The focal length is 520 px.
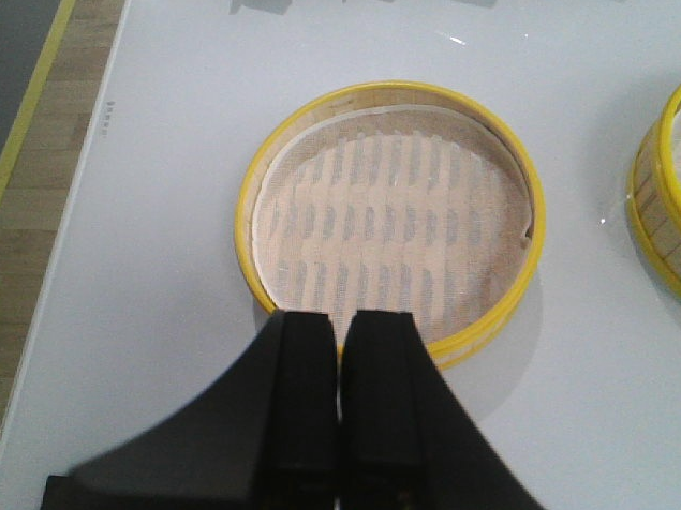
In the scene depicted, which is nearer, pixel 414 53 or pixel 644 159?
pixel 644 159

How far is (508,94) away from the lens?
471 mm

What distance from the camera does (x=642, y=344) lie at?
37.4 cm

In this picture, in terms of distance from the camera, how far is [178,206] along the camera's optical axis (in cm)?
47.6

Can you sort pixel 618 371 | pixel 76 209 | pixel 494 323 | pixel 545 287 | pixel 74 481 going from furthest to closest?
pixel 76 209
pixel 545 287
pixel 618 371
pixel 494 323
pixel 74 481

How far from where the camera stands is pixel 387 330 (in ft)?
0.353

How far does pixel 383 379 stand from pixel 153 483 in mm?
41

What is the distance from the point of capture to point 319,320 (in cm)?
11.0

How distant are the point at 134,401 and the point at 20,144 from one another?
124.5cm

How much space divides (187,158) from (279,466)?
461 millimetres

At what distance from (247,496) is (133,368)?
39.5 centimetres

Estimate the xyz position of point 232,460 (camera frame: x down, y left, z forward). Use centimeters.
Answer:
(2.6, 1.4, 6.8)

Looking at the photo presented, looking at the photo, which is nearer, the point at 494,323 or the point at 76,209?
the point at 494,323

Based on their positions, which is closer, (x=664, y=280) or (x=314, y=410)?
(x=314, y=410)

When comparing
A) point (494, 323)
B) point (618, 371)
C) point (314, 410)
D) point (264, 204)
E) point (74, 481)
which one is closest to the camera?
point (74, 481)

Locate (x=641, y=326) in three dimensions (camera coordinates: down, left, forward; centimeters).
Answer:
(5.0, -21.4, 37.9)

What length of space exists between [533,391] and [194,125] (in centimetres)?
37.9

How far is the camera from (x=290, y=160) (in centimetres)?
44.1

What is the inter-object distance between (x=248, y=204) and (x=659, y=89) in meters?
0.363

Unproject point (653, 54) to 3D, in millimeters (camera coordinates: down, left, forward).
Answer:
(-179, -279, 464)

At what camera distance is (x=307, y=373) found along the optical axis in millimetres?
93

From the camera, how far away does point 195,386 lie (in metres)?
0.408

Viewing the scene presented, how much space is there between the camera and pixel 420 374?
9.3 centimetres
